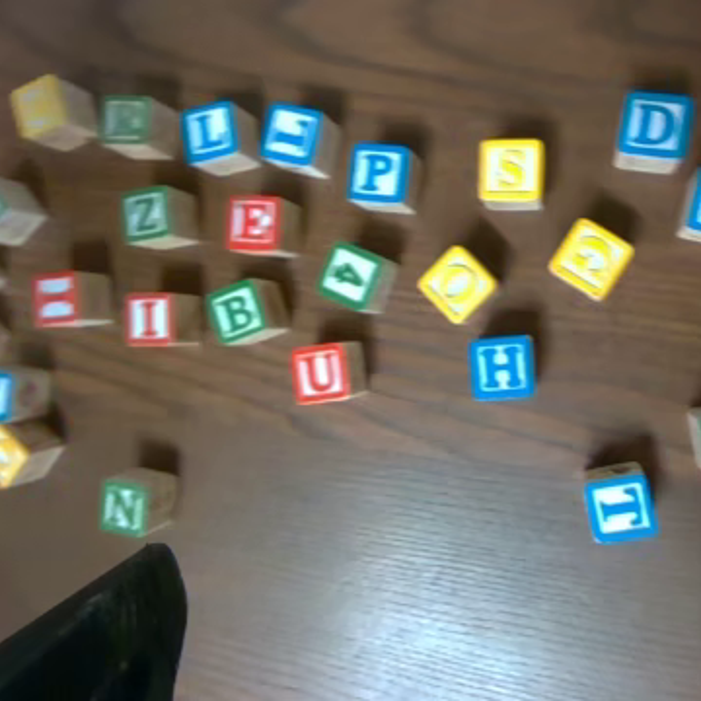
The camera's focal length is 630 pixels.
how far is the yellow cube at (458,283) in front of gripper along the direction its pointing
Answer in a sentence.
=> Only counting the approach direction, the yellow cube at (458,283) is forward of the fingertip plane by 23.5 centimeters.
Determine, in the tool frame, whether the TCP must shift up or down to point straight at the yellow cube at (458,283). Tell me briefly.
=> Go down.
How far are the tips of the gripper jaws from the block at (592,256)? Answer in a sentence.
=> The gap between the jaw tips and the block at (592,256) is about 23.9 centimeters.
